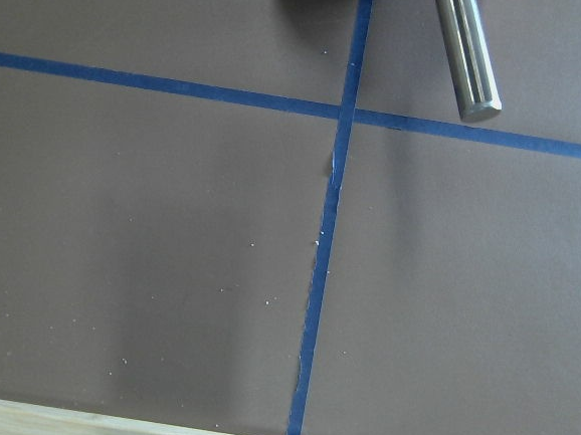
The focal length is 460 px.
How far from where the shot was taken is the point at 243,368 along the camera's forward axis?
1.092 ft

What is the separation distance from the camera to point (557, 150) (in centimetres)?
33.6

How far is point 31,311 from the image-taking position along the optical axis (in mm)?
334

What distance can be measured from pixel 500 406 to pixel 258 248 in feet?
0.68

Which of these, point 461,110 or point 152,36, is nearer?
point 461,110

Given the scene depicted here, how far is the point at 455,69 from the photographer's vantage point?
0.23m

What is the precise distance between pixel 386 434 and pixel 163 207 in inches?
8.99

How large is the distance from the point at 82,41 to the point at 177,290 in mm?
195

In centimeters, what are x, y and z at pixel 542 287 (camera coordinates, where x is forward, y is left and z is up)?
(33.5, -18.0, -5.0)

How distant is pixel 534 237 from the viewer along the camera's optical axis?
33.5 cm

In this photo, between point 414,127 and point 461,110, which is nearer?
point 461,110

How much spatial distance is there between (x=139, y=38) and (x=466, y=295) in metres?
0.30

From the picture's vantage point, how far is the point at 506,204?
0.34 m

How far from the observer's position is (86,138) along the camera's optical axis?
0.34 meters

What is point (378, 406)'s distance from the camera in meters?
0.33

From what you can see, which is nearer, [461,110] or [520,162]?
[461,110]

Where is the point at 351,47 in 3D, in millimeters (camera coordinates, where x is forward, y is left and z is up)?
(337, -44, 123)

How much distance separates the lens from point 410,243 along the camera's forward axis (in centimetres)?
33.5

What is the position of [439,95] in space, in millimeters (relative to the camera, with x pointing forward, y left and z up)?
(337, -107, 87)

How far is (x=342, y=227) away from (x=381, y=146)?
0.07 metres

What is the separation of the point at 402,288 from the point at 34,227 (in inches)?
10.64
